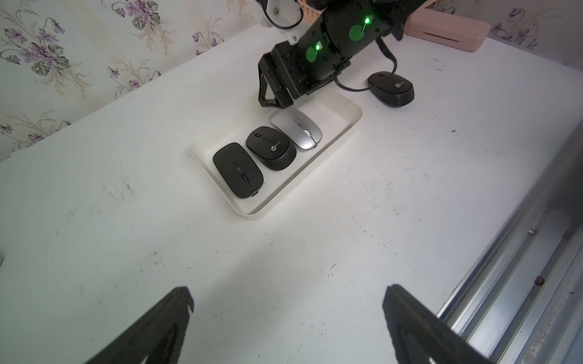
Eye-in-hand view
**How far forward until the jaws are level with the rounded black mouse at x=271, y=148, in centimeters? Reply in plain English.**
The approach-axis offset between the TCP and the rounded black mouse at x=271, y=148 is 27.1 cm.

**Is a silver mouse in the frame? Yes or no?**
yes

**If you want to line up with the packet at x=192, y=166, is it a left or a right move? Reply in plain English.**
I can't find the packet in this picture.

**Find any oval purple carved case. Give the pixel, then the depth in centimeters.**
I can't spot any oval purple carved case.

**Are my fingertips within 26 cm of the loose black mouse at x=391, y=88? Yes or no?**
no

